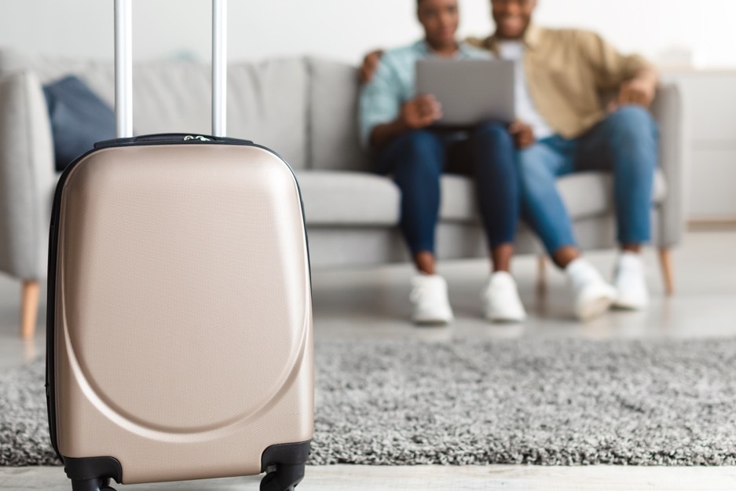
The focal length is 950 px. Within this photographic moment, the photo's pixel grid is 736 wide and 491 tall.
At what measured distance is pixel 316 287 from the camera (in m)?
2.93

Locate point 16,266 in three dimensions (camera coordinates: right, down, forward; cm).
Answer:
(-77, 5, 211)

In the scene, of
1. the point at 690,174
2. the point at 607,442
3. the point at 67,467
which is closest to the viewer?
the point at 67,467

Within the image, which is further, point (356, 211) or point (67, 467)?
point (356, 211)

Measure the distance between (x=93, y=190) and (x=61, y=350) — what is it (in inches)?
6.4

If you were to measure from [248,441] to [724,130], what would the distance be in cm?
432

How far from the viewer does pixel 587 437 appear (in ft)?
4.07

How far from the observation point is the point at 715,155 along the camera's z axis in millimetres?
4794

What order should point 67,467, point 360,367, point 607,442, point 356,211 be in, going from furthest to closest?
point 356,211 > point 360,367 > point 607,442 > point 67,467

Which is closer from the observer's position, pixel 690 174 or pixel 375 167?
pixel 375 167

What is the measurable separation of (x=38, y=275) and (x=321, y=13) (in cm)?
346

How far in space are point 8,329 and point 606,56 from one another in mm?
1727

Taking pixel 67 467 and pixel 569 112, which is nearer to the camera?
pixel 67 467

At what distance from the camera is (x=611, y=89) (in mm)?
2746

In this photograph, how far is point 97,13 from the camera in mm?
5306

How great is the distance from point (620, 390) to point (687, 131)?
139cm

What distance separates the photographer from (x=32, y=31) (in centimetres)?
533

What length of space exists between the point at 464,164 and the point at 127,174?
1.62m

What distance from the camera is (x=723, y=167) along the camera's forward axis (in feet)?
15.7

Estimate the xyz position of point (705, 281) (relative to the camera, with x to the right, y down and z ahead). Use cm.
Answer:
(102, 11, 287)

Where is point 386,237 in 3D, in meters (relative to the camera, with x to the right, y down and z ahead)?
(0.05, -0.02, 2.37)

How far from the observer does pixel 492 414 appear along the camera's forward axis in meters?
1.37

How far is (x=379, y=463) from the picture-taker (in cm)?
121
